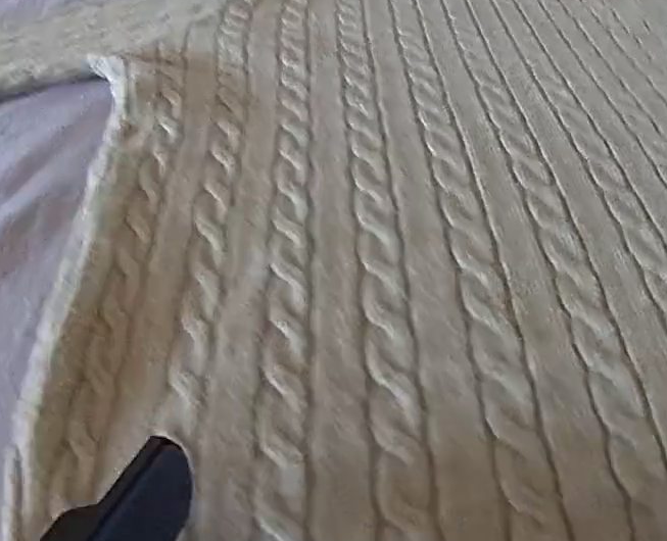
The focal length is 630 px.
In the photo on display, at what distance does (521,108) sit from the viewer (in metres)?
0.236

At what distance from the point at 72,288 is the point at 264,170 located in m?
0.077

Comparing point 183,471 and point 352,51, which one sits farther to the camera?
point 352,51

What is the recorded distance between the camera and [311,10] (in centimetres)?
32.3

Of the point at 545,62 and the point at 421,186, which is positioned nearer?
the point at 421,186

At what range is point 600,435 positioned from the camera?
0.429 ft

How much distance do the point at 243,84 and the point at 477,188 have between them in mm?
120

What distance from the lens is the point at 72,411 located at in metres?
0.143

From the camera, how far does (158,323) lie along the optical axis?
16.5 centimetres

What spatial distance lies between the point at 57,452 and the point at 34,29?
0.322 meters

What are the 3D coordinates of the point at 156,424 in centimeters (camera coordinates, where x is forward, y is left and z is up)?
(14.2, 4.3, -3.6)

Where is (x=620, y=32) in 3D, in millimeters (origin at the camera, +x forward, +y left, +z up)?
(295, -149, 130)

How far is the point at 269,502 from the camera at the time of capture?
12.7 cm

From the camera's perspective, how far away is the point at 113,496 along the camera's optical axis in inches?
3.60

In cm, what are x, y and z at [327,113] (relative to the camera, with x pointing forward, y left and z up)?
(23.8, 0.3, 6.0)

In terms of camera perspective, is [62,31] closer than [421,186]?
No

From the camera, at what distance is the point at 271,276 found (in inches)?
6.94

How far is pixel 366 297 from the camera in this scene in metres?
0.168

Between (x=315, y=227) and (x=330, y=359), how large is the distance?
0.167 ft

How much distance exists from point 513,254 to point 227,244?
84 millimetres

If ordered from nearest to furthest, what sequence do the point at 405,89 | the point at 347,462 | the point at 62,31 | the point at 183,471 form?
the point at 183,471 → the point at 347,462 → the point at 405,89 → the point at 62,31

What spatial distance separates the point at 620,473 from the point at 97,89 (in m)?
0.274

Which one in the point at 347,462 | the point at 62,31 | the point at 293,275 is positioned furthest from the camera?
the point at 62,31
